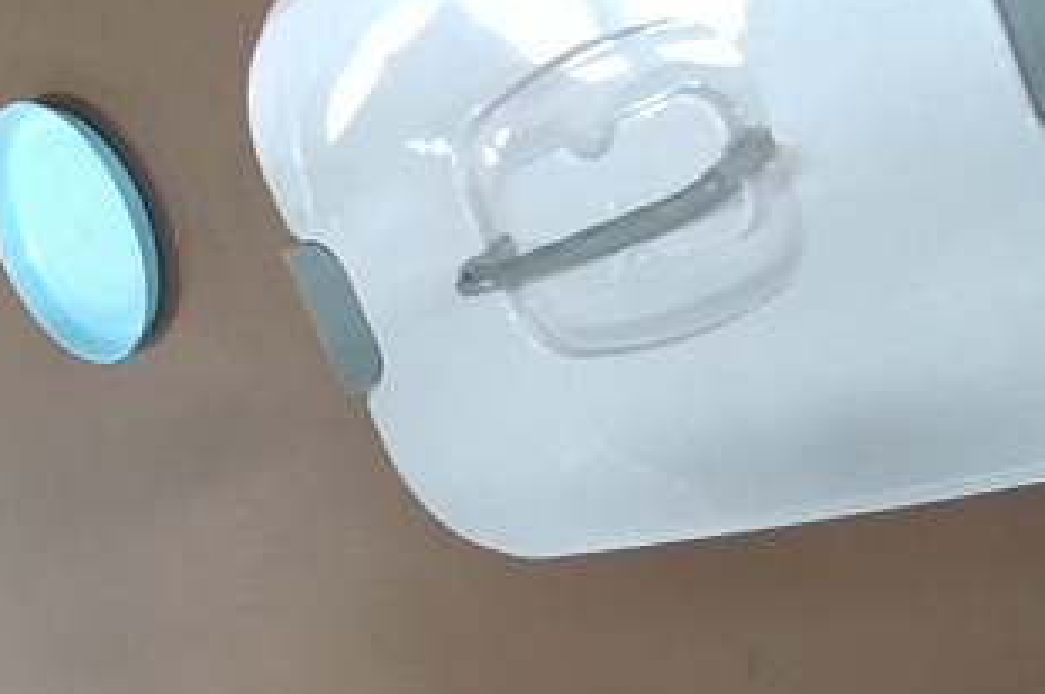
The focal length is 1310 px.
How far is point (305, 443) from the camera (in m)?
0.838
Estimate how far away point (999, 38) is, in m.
0.326
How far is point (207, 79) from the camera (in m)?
0.757
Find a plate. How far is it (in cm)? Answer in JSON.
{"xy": [72, 230], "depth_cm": 89.4}
